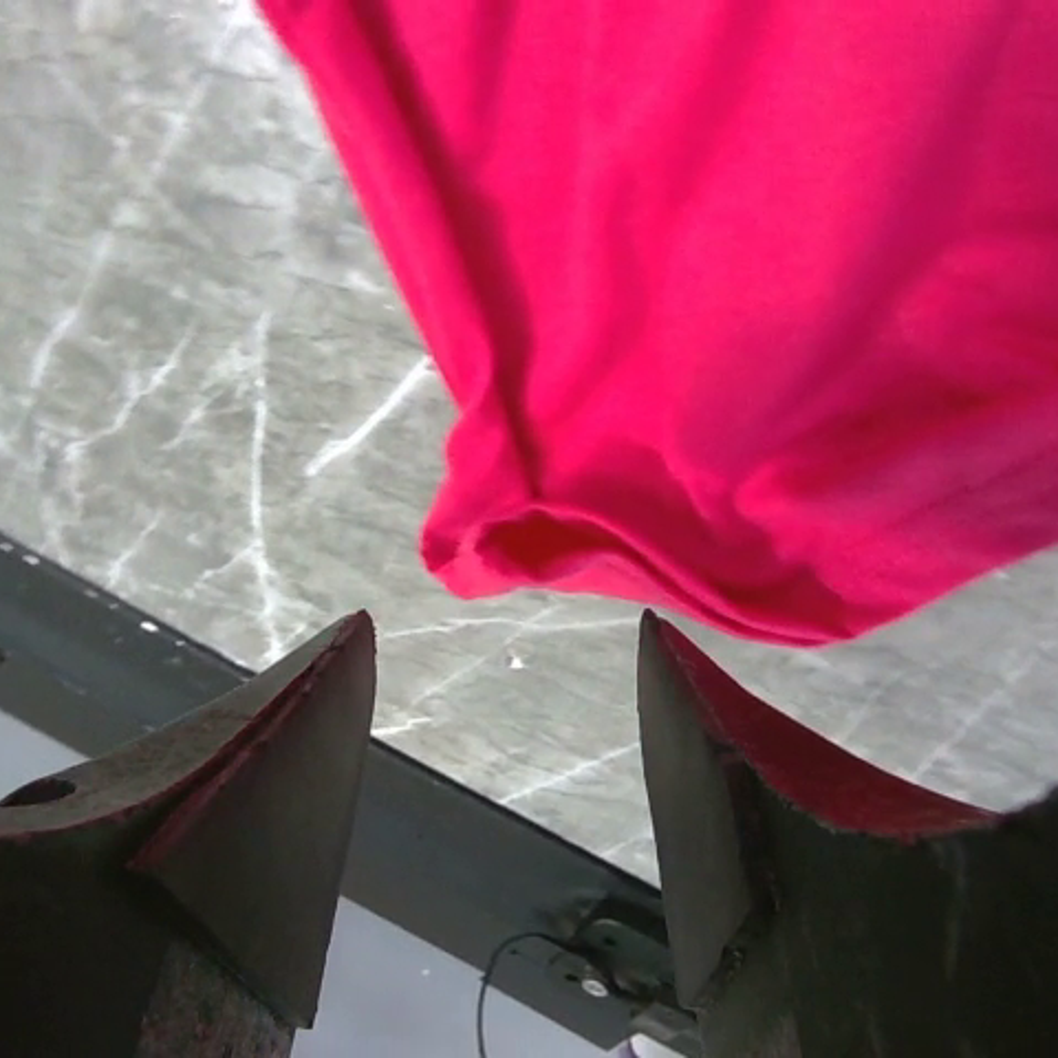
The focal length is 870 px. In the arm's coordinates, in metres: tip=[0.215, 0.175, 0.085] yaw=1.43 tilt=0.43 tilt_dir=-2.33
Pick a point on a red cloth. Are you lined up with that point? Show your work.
Red cloth: at (816, 307)
Going straight down, the gripper lands at: (618, 434)
Offset right in the picture ≈ 0.038 m
Offset up in the picture ≈ 0.037 m
Picture right, in the arm's axes = (cos(yaw), sin(yaw)) = (cos(1.43), sin(1.43)) = (0.140, 0.990)
Picture up, in the arm's axes = (-sin(yaw), cos(yaw)) = (-0.990, 0.140)
Move = offset right × picture right + offset up × picture up = 0.038 × (0.140, 0.990) + 0.037 × (-0.990, 0.140) = (-0.031, 0.043) m
New position = tip + move = (0.215, 0.175) + (-0.031, 0.043) = (0.184, 0.218) m
Distance to move = √((-0.031)² + 0.043²) = 0.053 m
Lined up (within 0.02 m)? 0.053 ≥ 0.02, so no
